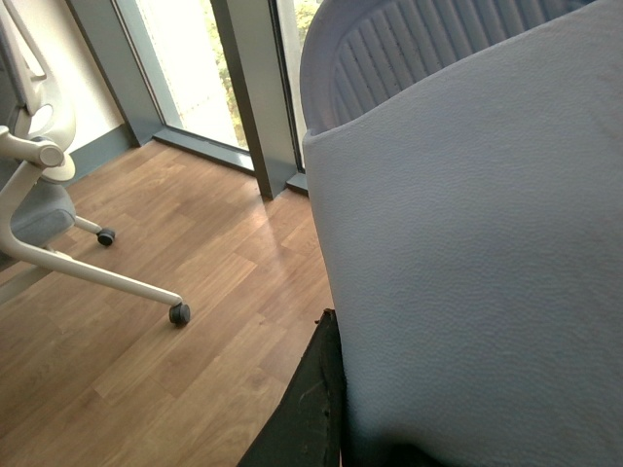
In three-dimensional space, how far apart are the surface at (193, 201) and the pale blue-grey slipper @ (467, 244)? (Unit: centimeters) about 137.3 centimeters
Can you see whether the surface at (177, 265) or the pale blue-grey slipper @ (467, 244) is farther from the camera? the surface at (177, 265)
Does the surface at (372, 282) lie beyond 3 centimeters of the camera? yep
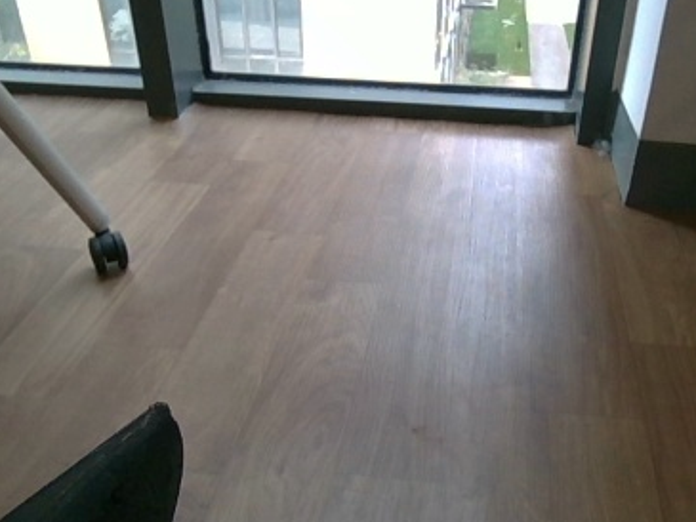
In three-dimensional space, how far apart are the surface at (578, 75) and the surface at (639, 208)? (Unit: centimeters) about 44.1 centimeters
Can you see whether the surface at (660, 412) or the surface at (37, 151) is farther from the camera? the surface at (37, 151)
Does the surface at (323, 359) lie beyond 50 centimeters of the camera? yep
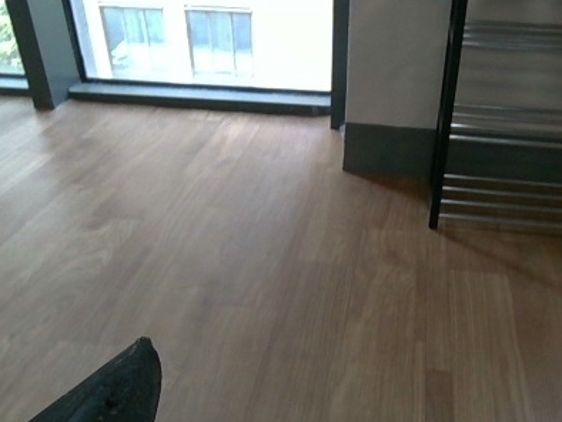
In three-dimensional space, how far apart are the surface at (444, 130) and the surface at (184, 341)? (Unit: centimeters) about 60.4 centimeters
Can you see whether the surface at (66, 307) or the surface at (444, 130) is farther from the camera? the surface at (444, 130)
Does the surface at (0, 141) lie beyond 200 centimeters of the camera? nope
